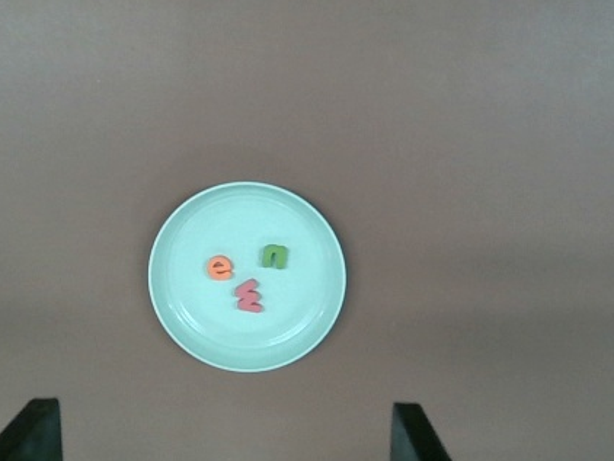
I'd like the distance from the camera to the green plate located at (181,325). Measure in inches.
About 22.9 in.

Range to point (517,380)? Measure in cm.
About 62.3 cm.

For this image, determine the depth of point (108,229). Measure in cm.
About 57.2 cm.

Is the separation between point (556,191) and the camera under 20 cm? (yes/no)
No.

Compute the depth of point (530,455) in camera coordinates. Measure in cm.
About 64.1 cm.

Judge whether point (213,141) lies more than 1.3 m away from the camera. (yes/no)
No.

